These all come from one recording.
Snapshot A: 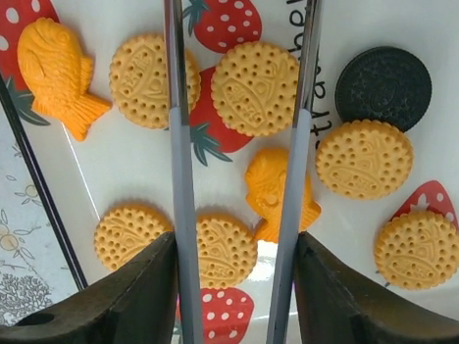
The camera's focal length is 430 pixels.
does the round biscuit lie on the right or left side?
left

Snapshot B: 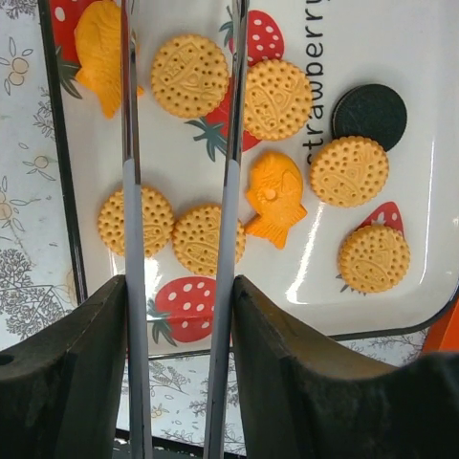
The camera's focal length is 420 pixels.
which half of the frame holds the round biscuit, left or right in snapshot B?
right

